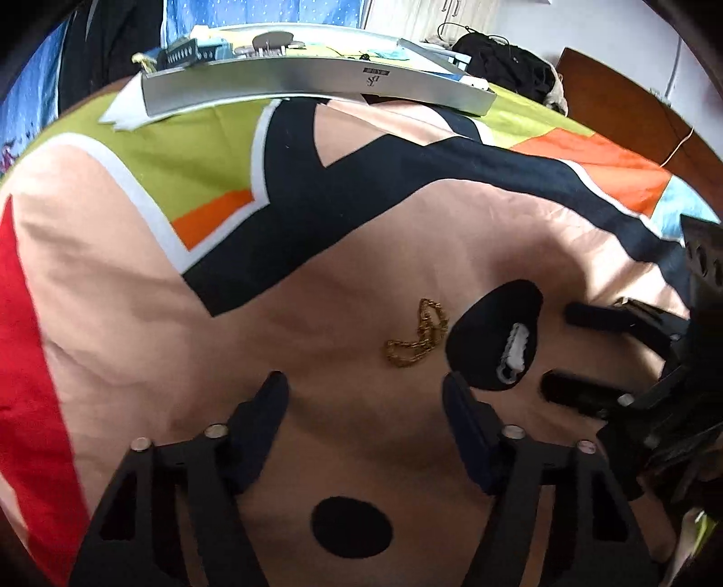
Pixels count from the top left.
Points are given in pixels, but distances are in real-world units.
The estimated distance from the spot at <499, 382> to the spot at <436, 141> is 20 cm.
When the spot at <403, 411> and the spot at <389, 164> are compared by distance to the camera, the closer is the spot at <403, 411>.
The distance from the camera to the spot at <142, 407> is 8 cm.
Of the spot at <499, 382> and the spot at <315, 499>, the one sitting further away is the spot at <499, 382>.
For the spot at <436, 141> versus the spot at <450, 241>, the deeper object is the spot at <436, 141>.
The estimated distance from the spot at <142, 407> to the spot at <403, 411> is 12 cm.
